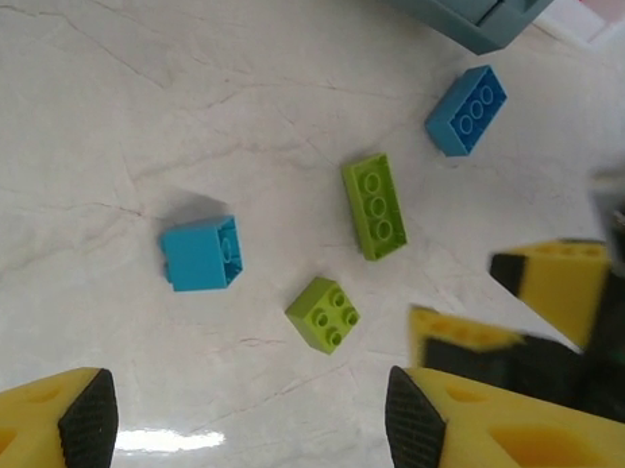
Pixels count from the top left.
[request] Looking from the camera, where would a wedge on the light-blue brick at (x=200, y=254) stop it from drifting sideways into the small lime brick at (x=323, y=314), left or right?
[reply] right
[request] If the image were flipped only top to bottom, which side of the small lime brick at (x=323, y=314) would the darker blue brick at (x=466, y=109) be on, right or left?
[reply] right
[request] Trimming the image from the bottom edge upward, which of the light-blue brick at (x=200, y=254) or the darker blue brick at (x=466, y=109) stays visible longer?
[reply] the darker blue brick
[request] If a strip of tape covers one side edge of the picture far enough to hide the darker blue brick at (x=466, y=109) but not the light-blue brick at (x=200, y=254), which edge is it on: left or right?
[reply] right
